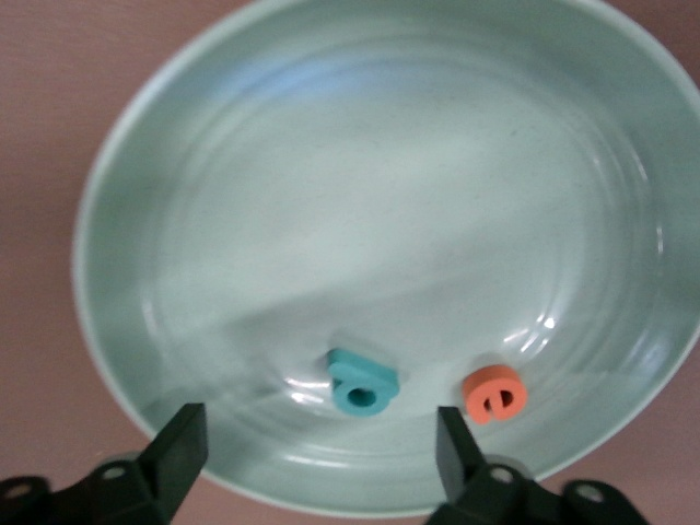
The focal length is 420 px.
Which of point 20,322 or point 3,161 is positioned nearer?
point 3,161

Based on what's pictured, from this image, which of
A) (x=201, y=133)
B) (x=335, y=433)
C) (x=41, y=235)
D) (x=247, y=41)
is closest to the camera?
(x=247, y=41)

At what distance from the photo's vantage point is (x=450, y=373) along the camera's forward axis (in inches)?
6.85

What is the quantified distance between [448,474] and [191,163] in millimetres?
123

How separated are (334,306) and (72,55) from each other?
0.358 feet

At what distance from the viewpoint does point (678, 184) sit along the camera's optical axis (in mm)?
121

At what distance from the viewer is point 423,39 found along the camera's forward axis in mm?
109

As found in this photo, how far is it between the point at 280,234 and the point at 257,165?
2.4 cm

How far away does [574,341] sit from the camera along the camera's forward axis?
0.532 ft

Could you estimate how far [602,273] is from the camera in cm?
14.8

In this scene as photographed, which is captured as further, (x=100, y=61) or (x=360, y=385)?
(x=360, y=385)

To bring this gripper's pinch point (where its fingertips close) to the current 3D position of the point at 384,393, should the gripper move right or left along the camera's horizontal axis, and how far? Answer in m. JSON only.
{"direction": "right", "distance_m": 0.024}

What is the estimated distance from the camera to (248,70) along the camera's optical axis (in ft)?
0.350

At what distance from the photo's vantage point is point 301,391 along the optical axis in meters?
0.174

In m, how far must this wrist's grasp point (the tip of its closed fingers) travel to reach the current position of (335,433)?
0.025

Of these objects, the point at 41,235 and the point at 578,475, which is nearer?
the point at 41,235

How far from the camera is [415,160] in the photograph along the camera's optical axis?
130 millimetres

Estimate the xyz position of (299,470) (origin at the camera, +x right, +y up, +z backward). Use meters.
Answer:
(-0.023, -0.090, -0.182)

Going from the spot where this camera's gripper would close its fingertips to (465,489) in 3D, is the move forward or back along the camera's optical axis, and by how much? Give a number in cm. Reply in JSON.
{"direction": "back", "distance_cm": 6.2}

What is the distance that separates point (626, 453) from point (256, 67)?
24.1cm

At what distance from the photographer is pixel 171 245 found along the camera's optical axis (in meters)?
0.135

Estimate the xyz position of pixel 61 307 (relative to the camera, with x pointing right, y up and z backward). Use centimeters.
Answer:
(-10.8, -1.6, -15.6)

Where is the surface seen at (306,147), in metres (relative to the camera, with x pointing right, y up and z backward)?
(-0.014, 0.035, -0.126)

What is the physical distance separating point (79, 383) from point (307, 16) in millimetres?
168

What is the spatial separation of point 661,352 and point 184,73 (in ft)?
0.567

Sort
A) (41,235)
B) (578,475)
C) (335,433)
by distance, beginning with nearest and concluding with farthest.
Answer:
(41,235)
(335,433)
(578,475)

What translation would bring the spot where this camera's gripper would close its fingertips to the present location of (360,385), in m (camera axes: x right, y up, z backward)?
(0.014, 0.012, -0.003)
